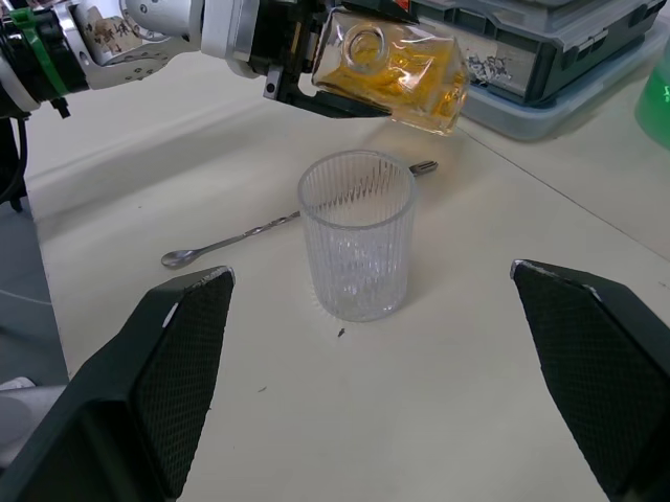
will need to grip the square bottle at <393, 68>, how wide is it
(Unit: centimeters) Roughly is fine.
The width of the square bottle at <393, 68> is 5 centimeters.
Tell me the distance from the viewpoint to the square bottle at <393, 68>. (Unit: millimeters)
The distance from the camera to the square bottle at <393, 68> is 236 millimeters.
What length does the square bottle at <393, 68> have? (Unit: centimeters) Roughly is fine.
Measured along its longest side, the square bottle at <393, 68> is about 9 centimeters.
